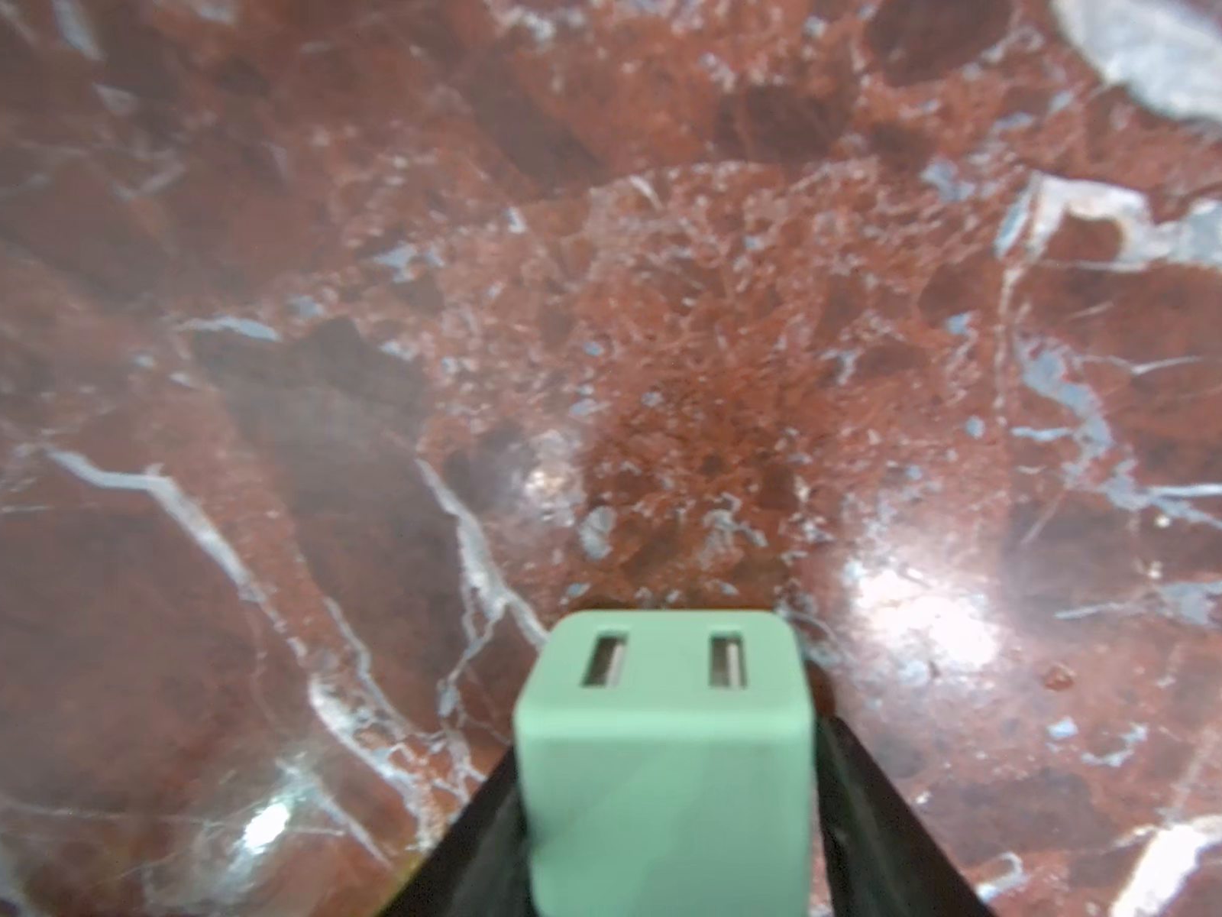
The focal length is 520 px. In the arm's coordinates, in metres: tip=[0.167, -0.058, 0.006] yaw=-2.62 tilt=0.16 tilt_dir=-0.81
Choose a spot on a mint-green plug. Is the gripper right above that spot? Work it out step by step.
Mint-green plug: pixel (665, 762)
Going straight down, the gripper lands at: (683, 754)
Gap right in the picture ≈ -0.001 m
Gap up in the picture ≈ 0.022 m
Picture right, in the arm's axes = (cos(yaw), sin(yaw)) = (cos(-2.62), sin(-2.62)) = (-0.867, -0.498)
Picture up, in the arm's axes = (-sin(yaw), cos(yaw)) = (0.498, -0.867)
Move = gap right × picture right + gap up × picture up = -0.001 × (-0.867, -0.498) + 0.022 × (0.498, -0.867) = (0.012, -0.019) m
Target = tip + move = (0.167, -0.058) + (0.012, -0.019) = (0.179, -0.077) m
Length of the move = √(0.012² + (-0.019)²) = 0.022 m
Lined up (within 0.02 m)? 0.022 ≥ 0.02, so no
